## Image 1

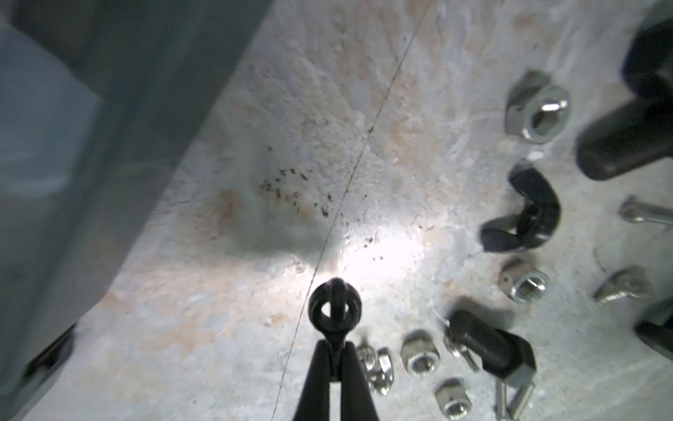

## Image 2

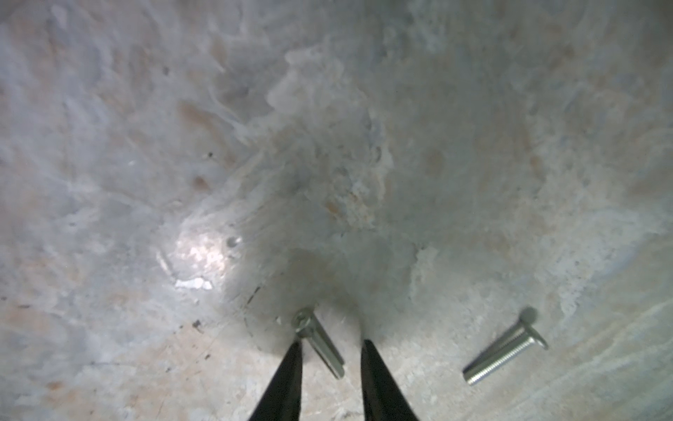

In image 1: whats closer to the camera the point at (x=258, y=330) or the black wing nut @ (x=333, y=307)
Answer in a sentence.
Out of the point at (x=258, y=330) and the black wing nut @ (x=333, y=307), closest to the camera is the black wing nut @ (x=333, y=307).
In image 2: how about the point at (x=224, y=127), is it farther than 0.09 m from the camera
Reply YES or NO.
NO
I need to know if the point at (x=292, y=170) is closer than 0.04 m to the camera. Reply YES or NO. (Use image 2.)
NO
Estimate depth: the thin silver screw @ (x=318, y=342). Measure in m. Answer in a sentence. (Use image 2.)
Seen from the camera, the thin silver screw @ (x=318, y=342) lies at a depth of 0.09 m.
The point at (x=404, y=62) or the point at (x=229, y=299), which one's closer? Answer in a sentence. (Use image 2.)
Weighing the point at (x=229, y=299) against the point at (x=404, y=62) for camera distance, the nearer is the point at (x=404, y=62).
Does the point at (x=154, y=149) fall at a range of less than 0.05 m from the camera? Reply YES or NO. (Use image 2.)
NO
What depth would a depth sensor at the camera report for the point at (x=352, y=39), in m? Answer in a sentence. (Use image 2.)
The point at (x=352, y=39) has a depth from the camera of 0.06 m.
